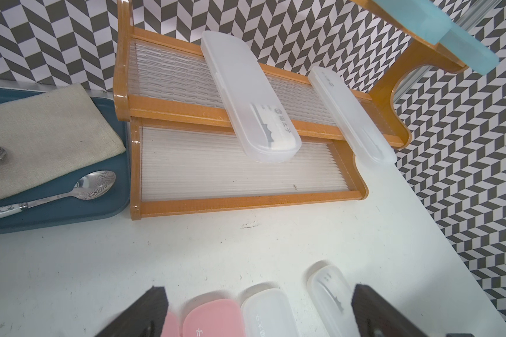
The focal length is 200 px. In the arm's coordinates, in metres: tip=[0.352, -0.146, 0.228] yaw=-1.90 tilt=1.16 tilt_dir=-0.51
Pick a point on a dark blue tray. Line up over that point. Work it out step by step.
Dark blue tray: pixel (70, 210)
Going straight down, the gripper lands at: (190, 320)
Gap right in the image ≈ -0.175 m
Gap up in the image ≈ 0.111 m
Image right, in the arm's axes = (cos(yaw), sin(yaw)) = (cos(-1.90), sin(-1.90)) = (-0.323, -0.946)
Image up, in the arm's axes = (-sin(yaw), cos(yaw)) = (0.946, -0.323)
Move = gap right × image right + gap up × image up = -0.175 × (-0.323, -0.946) + 0.111 × (0.946, -0.323) = (0.162, 0.130) m
Target = tip + move = (0.352, -0.146) + (0.162, 0.130) = (0.514, -0.016) m
Length of the move = √(0.162² + 0.130²) = 0.208 m
Lined up to begin with (within 0.02 m)? 0.208 ≥ 0.02, so no
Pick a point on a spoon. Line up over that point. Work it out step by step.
Spoon: pixel (91, 186)
Going straight down, the gripper lands at: (190, 320)
Gap right in the image ≈ -0.160 m
Gap up in the image ≈ 0.140 m
Image right, in the arm's axes = (cos(yaw), sin(yaw)) = (cos(-1.90), sin(-1.90)) = (-0.323, -0.946)
Image up, in the arm's axes = (-sin(yaw), cos(yaw)) = (0.946, -0.323)
Move = gap right × image right + gap up × image up = -0.160 × (-0.323, -0.946) + 0.140 × (0.946, -0.323) = (0.184, 0.106) m
Target = tip + move = (0.352, -0.146) + (0.184, 0.106) = (0.536, -0.040) m
Length of the move = √(0.184² + 0.106²) = 0.212 m
Lined up to begin with (within 0.02 m)? 0.212 ≥ 0.02, so no
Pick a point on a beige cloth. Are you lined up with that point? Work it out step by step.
Beige cloth: pixel (56, 135)
Going straight down, the gripper lands at: (190, 320)
Gap right in the image ≈ -0.231 m
Gap up in the image ≈ 0.205 m
Image right, in the arm's axes = (cos(yaw), sin(yaw)) = (cos(-1.90), sin(-1.90)) = (-0.323, -0.946)
Image up, in the arm's axes = (-sin(yaw), cos(yaw)) = (0.946, -0.323)
Move = gap right × image right + gap up × image up = -0.231 × (-0.323, -0.946) + 0.205 × (0.946, -0.323) = (0.269, 0.152) m
Target = tip + move = (0.352, -0.146) + (0.269, 0.152) = (0.621, 0.006) m
Length of the move = √(0.269² + 0.152²) = 0.309 m
Lined up (within 0.02 m)? 0.309 ≥ 0.02, so no
